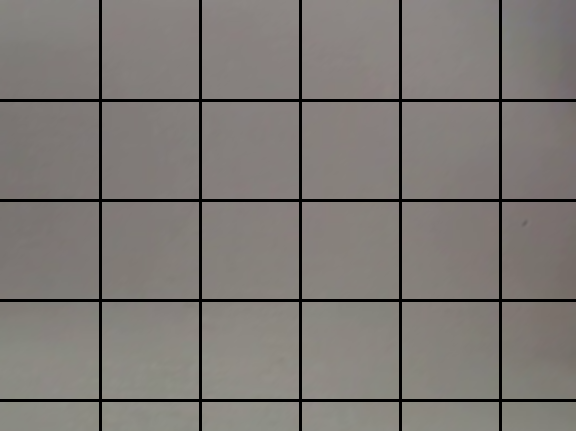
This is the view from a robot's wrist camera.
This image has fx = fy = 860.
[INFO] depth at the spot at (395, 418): 26.7 cm
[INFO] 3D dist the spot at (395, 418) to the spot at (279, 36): 12.4 cm
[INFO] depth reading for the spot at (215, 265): 25.9 cm
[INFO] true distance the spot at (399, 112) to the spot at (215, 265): 8.3 cm
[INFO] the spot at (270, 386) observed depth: 25.7 cm
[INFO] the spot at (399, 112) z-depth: 29.0 cm
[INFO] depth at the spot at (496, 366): 28.1 cm
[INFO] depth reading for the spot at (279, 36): 28.2 cm
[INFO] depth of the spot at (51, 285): 24.2 cm
